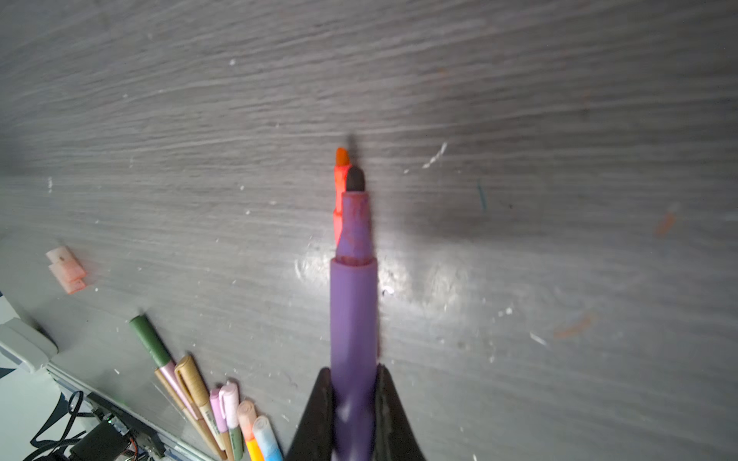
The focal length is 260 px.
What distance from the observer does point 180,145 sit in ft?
0.501

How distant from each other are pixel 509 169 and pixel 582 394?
0.341 feet

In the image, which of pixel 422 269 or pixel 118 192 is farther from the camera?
pixel 118 192

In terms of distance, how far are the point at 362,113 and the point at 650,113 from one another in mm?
90

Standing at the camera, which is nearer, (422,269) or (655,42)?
(655,42)

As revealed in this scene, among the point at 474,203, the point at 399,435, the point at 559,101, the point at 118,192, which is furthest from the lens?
the point at 118,192

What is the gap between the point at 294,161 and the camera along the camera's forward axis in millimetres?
127

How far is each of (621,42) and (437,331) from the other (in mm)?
120

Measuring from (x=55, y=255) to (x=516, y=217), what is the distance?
0.413 metres

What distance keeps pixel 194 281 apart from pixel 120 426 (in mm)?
475

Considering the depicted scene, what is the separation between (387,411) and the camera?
0.221 ft

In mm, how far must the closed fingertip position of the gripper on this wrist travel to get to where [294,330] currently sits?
95

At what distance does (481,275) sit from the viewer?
0.373ft

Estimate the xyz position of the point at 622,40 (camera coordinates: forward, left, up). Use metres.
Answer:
(0.072, -0.075, 0.050)

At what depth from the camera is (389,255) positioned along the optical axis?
0.127 meters

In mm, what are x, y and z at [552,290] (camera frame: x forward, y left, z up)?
(105, -81, -22)

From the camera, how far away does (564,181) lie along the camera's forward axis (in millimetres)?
90

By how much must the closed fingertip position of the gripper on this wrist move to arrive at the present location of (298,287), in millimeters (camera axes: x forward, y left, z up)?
(67, 34, 18)

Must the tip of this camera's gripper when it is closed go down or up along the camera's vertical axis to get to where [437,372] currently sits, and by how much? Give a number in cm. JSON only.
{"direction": "down", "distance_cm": 2.3}

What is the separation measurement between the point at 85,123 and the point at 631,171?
297mm

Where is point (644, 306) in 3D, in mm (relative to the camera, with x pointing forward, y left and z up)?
(95, -107, -25)

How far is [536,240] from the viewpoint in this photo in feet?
0.328

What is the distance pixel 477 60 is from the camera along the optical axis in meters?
0.086

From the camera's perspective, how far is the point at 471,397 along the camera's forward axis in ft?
0.467

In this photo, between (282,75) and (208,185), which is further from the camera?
(208,185)

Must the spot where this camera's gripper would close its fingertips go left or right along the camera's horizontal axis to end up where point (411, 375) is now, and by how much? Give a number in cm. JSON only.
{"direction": "right", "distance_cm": 3.6}

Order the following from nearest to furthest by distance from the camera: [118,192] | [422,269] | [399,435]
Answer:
[399,435] < [422,269] < [118,192]
